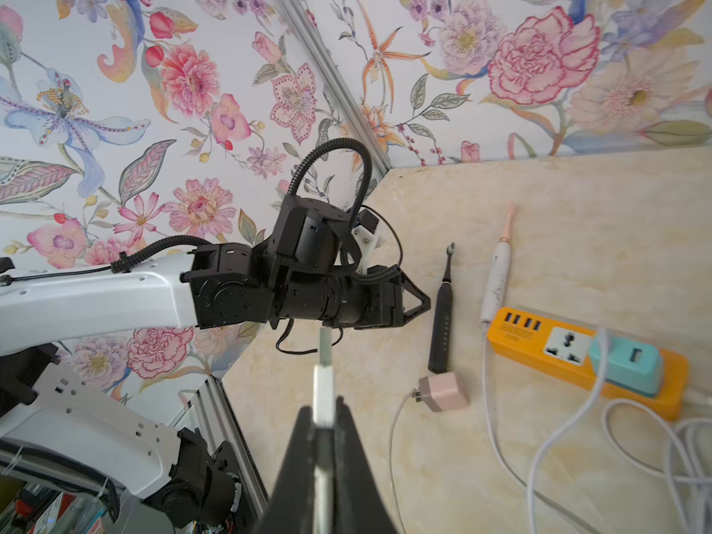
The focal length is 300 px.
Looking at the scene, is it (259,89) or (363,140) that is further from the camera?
(363,140)

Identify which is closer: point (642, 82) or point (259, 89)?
point (642, 82)

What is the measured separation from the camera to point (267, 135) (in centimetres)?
71.2

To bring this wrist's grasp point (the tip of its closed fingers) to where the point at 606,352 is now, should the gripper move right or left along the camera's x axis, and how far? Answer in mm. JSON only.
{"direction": "right", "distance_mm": 226}

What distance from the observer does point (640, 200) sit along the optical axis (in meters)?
0.44

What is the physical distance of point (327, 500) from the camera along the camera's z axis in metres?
0.07

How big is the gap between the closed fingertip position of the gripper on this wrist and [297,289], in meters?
0.20

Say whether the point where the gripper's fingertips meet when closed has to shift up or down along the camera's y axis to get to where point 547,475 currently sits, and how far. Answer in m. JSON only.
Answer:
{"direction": "down", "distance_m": 0.139}

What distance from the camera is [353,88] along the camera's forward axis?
0.77 m

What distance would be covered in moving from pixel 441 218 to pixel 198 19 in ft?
2.09

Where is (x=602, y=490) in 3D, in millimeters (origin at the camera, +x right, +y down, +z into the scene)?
(213, 182, 296)

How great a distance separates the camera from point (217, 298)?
0.25 m

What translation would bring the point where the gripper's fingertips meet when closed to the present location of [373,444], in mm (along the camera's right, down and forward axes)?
(31, 177, 324)

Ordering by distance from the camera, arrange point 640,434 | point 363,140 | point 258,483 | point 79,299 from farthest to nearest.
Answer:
point 363,140, point 258,483, point 640,434, point 79,299

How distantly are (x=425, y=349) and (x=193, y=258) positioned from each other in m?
0.35

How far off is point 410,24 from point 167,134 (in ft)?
1.73

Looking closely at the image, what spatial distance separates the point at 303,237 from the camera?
0.850 feet

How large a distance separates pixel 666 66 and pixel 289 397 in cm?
70.8

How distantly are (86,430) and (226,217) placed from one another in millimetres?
491

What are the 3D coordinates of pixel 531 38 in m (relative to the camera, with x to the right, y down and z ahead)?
(0.262, -0.324, 0.475)

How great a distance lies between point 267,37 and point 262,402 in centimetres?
75.7

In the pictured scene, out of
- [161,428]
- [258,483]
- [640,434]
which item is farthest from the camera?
[258,483]

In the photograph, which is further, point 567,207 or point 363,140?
point 363,140

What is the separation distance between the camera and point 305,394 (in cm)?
53.4

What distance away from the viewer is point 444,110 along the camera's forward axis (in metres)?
0.65

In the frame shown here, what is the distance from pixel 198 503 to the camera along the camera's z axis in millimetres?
399

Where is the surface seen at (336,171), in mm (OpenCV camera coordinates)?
(-60, -256, 847)
